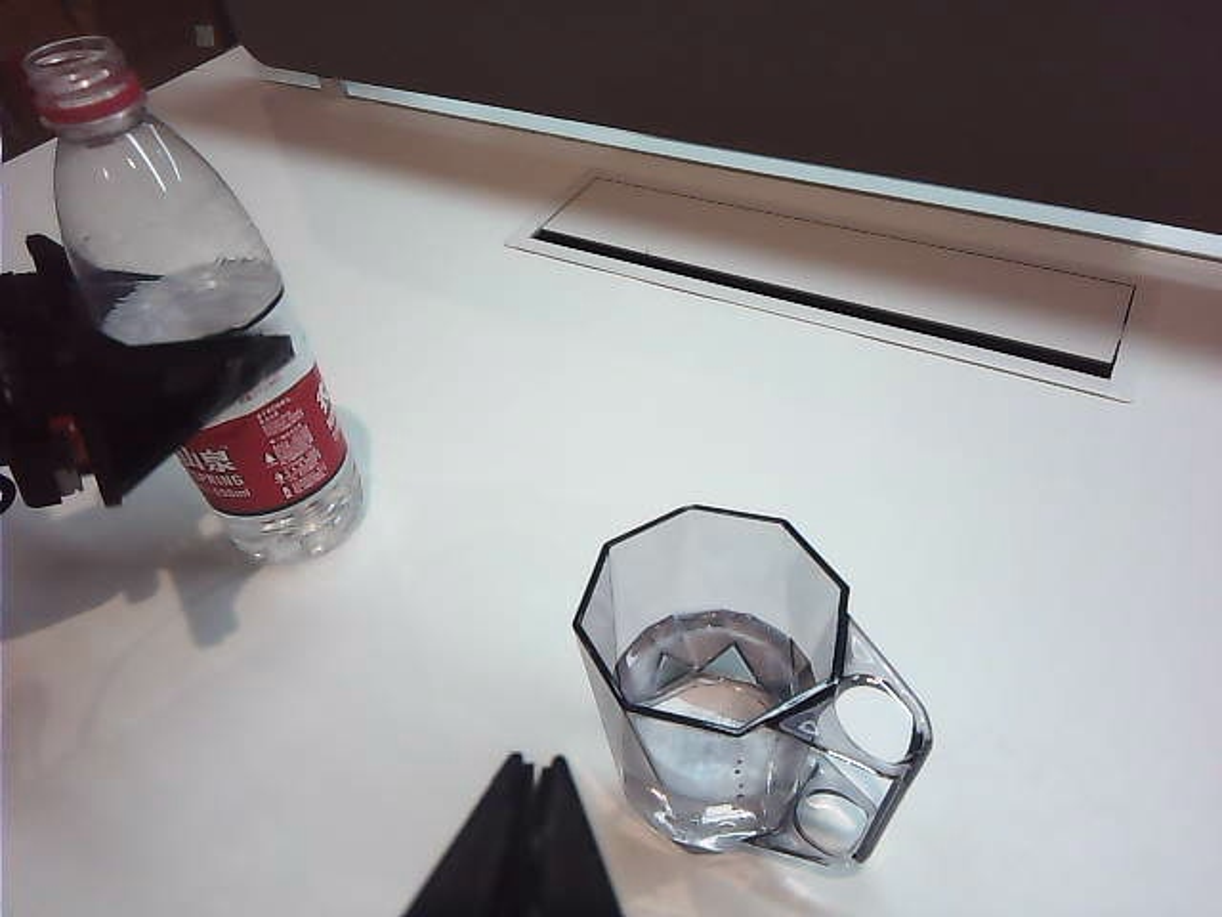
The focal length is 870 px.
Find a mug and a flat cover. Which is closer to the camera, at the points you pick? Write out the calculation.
Mug: pixel (716, 669), depth ≈ 33.6 cm
Flat cover: pixel (841, 277), depth ≈ 55.1 cm
Depths: 33.6 < 55.1
Closer to the camera: mug
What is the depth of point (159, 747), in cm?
34.9
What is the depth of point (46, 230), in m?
0.669
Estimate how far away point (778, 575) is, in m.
0.285
